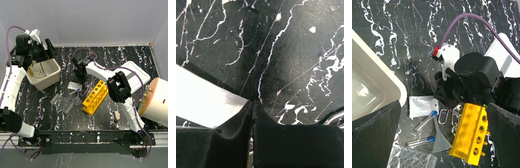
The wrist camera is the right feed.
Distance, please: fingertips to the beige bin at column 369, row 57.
It's 7.1 inches.
